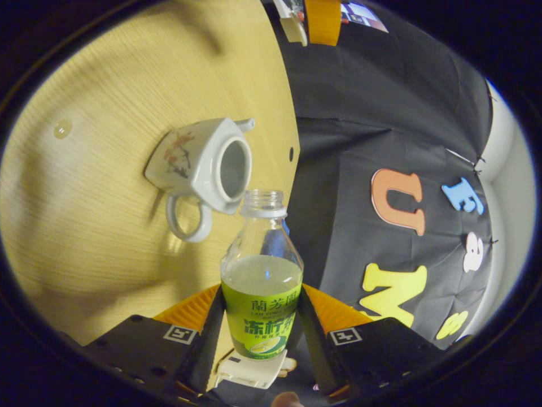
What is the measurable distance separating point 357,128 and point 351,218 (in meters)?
0.651

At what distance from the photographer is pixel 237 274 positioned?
0.105m

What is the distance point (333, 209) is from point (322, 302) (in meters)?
0.607

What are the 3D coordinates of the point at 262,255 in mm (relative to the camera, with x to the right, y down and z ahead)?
(-5, 37, 109)

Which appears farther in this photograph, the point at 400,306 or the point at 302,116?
the point at 302,116

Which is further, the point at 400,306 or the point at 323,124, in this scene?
the point at 323,124

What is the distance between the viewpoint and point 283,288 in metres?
0.103

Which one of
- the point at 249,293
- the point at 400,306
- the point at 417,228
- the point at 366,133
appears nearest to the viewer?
the point at 249,293

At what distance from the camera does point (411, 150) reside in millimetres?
795

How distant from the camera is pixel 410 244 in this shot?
56.8cm

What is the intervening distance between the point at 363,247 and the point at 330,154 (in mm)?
505

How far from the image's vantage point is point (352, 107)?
0.794 metres

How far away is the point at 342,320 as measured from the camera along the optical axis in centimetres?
7.7

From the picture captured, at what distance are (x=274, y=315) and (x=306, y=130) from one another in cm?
101.6

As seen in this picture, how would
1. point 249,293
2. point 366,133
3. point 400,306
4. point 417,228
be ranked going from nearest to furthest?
point 249,293
point 400,306
point 417,228
point 366,133

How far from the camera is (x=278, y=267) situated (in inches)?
4.23

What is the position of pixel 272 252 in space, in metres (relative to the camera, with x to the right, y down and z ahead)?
(0.001, 0.035, 0.111)

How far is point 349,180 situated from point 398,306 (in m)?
0.634

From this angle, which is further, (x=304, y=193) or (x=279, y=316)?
(x=304, y=193)

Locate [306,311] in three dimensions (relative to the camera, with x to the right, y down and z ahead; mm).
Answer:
(25, 84, 103)

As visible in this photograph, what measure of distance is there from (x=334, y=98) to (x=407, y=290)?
42.21 inches

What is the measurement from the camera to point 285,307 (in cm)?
10.5

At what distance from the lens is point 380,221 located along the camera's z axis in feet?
2.065
